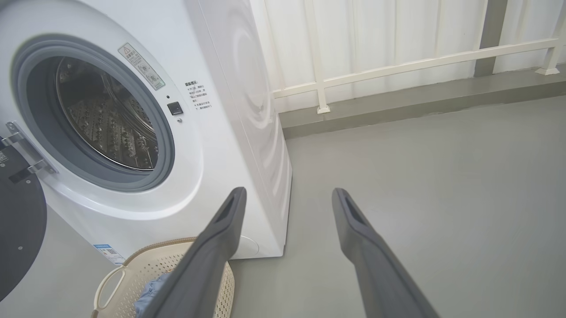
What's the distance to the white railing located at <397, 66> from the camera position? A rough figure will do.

1.09 metres.

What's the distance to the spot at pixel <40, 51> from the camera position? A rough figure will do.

0.35 metres.

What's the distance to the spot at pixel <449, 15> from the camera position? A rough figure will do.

0.93 metres.

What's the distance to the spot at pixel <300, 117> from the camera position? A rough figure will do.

1.26 metres.

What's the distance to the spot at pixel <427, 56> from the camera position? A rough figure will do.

1.05 metres.

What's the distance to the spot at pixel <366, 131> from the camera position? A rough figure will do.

1.10 metres.

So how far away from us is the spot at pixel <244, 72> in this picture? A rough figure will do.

0.47 metres.

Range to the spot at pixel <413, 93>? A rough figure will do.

1.18 metres.

